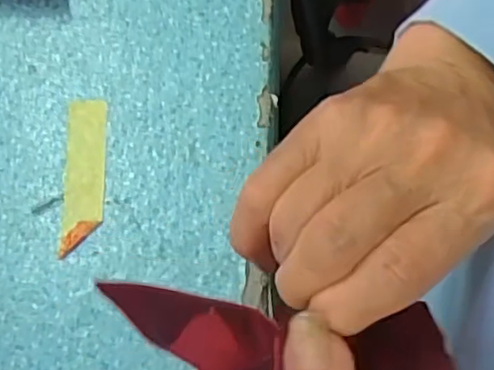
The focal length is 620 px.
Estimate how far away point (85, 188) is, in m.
0.277
